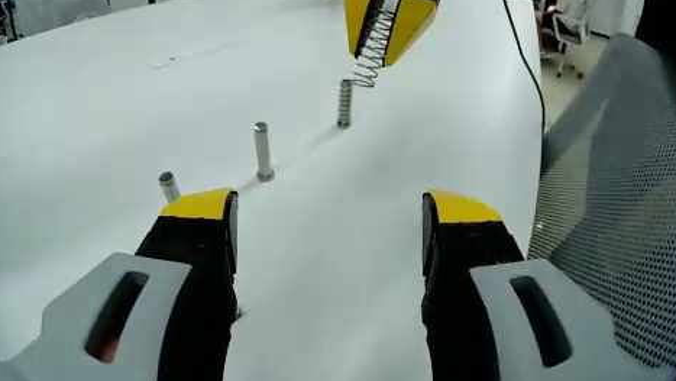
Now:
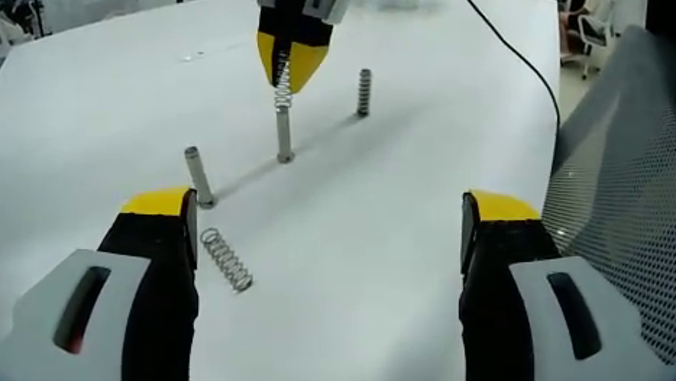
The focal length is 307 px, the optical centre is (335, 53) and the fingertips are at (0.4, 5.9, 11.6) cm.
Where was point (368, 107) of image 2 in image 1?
[349, 119]
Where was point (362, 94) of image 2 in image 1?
[343, 105]
